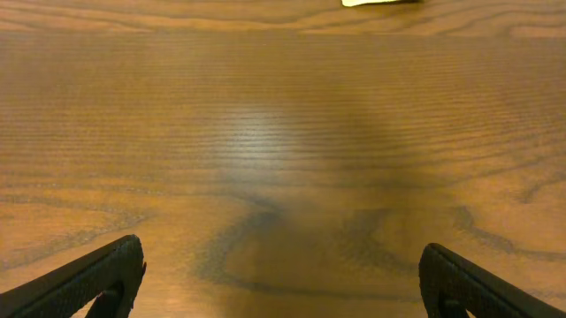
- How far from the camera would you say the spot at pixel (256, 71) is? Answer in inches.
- Maybe 10.0 inches.
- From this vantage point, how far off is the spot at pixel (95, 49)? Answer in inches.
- 10.1 inches.
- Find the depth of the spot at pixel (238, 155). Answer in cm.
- Looks like 21.3 centimetres.
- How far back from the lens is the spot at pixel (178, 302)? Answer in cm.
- About 16.4 centimetres from the camera.
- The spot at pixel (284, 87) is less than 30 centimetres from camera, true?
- Yes.
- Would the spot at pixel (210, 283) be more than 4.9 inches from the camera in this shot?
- Yes.
